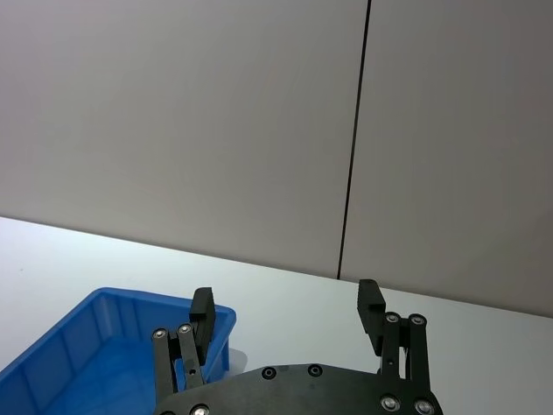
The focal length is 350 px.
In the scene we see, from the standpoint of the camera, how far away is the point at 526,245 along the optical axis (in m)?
0.473

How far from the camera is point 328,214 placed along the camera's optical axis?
1.758 feet

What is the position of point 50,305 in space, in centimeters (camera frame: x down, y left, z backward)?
(14.2, 32.6, -49.1)

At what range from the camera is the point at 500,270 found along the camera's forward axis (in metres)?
0.495

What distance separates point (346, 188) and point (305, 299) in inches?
6.95

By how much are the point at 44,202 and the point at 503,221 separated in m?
0.812

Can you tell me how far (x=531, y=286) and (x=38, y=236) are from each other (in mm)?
846

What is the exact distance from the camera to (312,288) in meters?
0.541

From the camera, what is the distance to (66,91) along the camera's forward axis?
575 mm

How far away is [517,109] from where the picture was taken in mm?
417

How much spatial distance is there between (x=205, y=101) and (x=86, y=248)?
35.6cm

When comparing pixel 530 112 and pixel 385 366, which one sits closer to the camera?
pixel 385 366

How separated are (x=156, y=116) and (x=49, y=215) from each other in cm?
35.1

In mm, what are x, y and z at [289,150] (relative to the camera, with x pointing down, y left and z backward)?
(-85, -19, -514)

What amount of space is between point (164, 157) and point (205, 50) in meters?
0.185

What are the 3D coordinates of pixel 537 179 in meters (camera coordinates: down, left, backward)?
(-0.037, -0.335, -0.439)

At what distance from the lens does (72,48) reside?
21.41 inches

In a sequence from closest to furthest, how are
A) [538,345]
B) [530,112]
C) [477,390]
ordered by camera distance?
1. [477,390]
2. [530,112]
3. [538,345]

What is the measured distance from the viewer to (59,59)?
55.7cm

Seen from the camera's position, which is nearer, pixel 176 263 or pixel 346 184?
pixel 346 184

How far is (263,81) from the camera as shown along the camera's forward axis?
1.595 feet

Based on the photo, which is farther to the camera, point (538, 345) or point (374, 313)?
point (538, 345)

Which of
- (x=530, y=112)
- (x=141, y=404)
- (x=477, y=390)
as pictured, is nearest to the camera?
(x=141, y=404)
